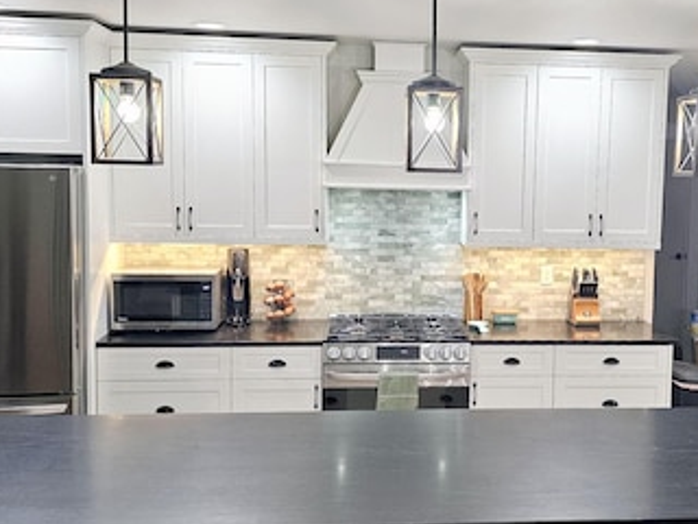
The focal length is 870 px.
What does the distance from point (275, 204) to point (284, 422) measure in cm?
197

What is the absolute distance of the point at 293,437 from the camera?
9.35 feet

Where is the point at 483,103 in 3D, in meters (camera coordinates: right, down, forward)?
(0.74, -0.87, 4.72)

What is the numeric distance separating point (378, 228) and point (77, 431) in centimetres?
247

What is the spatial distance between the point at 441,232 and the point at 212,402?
5.23ft

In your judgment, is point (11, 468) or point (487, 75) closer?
point (11, 468)

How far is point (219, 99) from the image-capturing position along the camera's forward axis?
4.75m

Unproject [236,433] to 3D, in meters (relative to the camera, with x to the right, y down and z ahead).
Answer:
(-0.35, 0.55, 2.90)

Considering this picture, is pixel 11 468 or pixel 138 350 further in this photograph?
pixel 138 350

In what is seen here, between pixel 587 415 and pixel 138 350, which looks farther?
pixel 138 350

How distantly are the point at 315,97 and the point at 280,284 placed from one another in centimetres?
110

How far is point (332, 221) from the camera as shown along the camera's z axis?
5.10 m

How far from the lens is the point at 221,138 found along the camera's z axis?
4.78m

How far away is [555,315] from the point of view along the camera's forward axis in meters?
5.15

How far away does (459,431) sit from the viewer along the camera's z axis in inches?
113

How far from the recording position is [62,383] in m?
4.36

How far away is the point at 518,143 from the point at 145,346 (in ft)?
7.35

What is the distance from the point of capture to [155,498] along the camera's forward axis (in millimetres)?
2345

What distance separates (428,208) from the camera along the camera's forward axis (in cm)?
508

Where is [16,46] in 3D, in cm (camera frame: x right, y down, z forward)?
(-157, -103, 444)

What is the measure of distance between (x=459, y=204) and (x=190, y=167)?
151 centimetres
